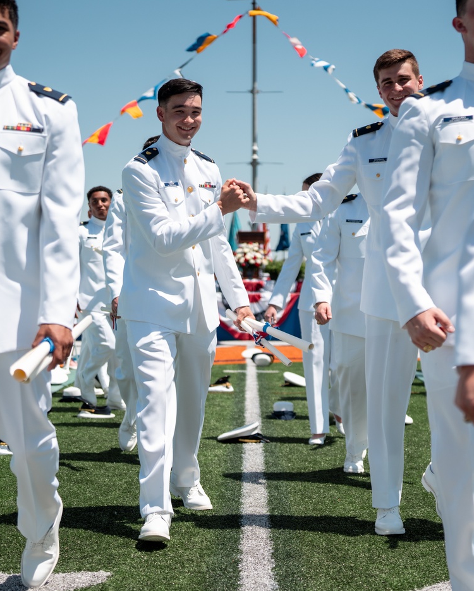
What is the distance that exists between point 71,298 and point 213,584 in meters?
1.44

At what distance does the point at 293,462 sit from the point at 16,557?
10.6 feet

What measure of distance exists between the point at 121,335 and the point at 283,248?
2652 centimetres

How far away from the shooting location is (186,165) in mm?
5227

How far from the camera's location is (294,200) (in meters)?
4.60

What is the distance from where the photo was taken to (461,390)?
200 cm

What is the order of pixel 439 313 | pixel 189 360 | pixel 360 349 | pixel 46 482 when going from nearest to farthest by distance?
pixel 439 313 → pixel 46 482 → pixel 189 360 → pixel 360 349

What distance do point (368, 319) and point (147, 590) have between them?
182cm

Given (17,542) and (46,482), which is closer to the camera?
(46,482)

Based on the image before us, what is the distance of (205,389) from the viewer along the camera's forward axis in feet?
17.6

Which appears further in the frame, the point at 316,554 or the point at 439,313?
the point at 316,554

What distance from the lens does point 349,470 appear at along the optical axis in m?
6.77

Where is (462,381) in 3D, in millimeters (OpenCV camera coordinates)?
(506, 192, 2015)

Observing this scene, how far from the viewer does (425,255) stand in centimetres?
342

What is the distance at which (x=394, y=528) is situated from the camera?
481 centimetres

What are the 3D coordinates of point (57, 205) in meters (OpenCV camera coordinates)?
(-0.68, -0.34, 3.44)

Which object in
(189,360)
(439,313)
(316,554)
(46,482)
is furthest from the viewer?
(189,360)

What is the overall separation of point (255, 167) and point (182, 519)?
32.1 metres

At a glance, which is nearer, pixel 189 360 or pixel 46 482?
pixel 46 482

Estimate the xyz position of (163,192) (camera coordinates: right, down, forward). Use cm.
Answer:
(-41, -57, 506)

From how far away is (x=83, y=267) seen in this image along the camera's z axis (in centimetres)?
1080

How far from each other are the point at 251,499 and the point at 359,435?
1.40 meters

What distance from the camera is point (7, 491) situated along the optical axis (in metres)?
5.95
